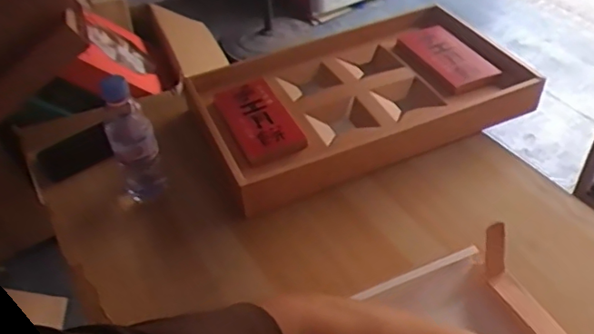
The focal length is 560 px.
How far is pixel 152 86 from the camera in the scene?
1555 millimetres

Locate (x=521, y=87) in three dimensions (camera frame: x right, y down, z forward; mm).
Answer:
(330, -117, 828)

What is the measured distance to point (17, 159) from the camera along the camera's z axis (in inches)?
47.89

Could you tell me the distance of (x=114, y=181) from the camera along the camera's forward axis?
2.545ft

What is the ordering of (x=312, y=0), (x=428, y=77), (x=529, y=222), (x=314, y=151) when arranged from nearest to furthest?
(x=529, y=222), (x=314, y=151), (x=428, y=77), (x=312, y=0)

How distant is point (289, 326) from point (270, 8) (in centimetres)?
243.3

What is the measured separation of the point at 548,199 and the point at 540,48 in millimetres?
2056

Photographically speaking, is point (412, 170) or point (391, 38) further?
point (391, 38)

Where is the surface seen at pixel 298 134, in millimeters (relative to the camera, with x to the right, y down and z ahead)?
(2, -45, 789)

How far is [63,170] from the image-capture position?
2.917 ft

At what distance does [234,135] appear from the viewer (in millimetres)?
795

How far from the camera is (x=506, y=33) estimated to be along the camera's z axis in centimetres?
262.5

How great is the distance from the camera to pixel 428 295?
0.639m

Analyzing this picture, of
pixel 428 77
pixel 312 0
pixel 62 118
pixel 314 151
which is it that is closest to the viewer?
pixel 314 151

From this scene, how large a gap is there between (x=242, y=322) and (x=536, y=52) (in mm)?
2396

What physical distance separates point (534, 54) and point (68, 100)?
1.974 metres

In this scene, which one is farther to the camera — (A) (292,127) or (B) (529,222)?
(A) (292,127)

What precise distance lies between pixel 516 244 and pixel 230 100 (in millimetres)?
451

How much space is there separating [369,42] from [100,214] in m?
0.520

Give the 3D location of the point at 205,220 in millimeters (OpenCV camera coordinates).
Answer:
(-118, 69, 730)

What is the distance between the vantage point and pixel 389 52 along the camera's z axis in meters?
0.955

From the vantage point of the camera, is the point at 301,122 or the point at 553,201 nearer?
the point at 553,201

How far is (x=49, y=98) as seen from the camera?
127.9 cm
